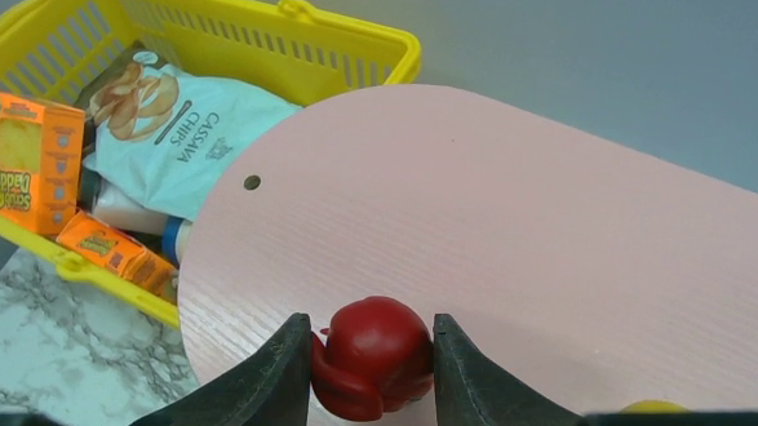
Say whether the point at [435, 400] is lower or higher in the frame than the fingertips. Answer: lower
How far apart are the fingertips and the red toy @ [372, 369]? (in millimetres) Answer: 17
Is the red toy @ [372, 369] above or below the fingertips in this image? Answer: below
